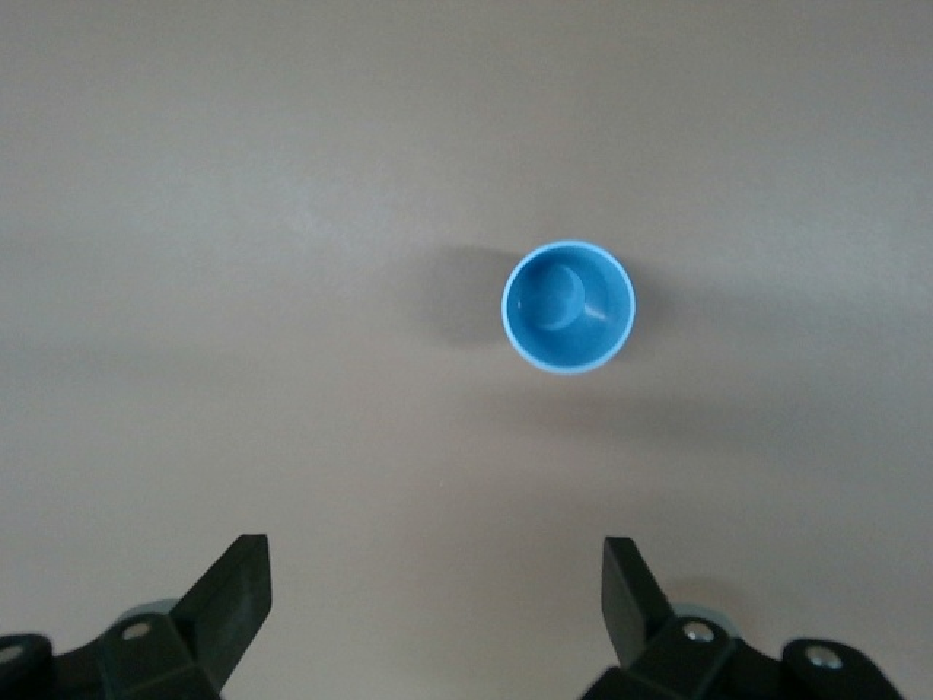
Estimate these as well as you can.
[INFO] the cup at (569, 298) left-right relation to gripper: right
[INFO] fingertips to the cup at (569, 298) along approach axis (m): 0.297
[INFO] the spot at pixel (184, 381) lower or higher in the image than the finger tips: higher
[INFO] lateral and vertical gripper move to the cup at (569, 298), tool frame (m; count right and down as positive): [0.088, -0.083]
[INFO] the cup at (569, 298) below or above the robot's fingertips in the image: above
